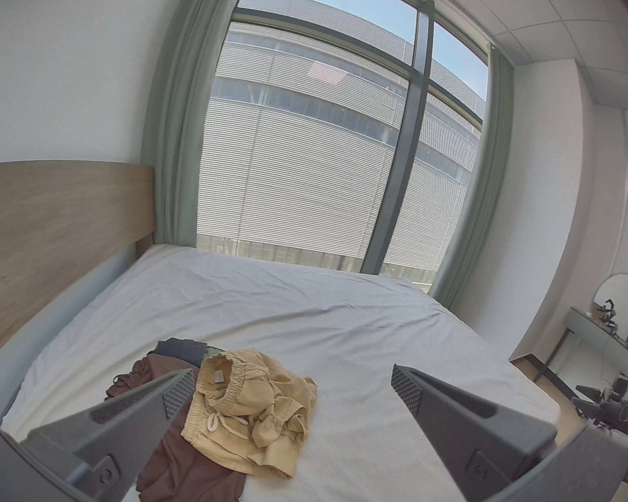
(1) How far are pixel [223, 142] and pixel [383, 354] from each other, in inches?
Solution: That's roughly 57.0 inches.
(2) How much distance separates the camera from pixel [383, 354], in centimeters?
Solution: I'd say 73.4 centimeters.
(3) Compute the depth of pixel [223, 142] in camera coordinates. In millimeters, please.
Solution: Pixel [223, 142] sits about 1199 millimeters away.
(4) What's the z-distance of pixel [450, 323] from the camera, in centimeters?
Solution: It's about 114.7 centimeters away.
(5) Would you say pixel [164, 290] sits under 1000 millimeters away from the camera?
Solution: yes
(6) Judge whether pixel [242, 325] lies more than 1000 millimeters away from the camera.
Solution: no
